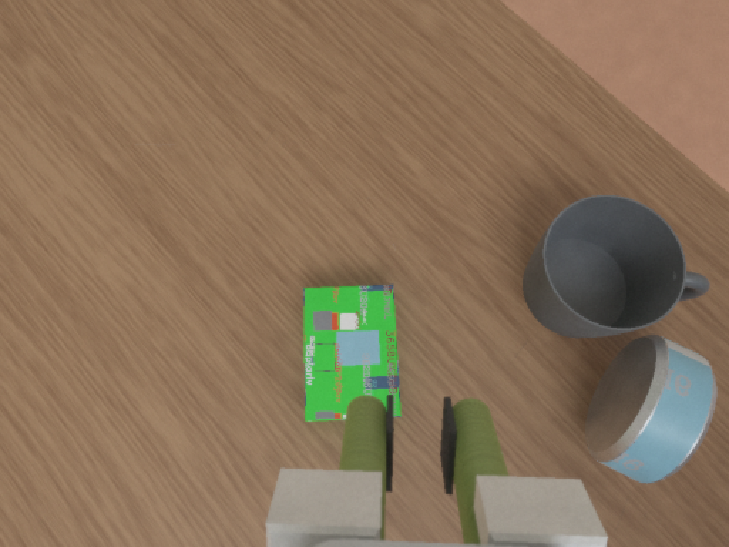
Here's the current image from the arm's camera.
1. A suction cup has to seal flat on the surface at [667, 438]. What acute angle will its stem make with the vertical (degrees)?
28 deg
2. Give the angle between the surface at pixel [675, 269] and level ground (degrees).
88 deg
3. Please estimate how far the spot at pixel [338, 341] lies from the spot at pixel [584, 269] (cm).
19 cm
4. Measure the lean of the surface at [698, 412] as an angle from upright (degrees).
89 deg
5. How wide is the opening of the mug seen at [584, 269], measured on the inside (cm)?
8 cm
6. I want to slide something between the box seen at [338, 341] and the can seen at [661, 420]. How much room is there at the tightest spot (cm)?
12 cm
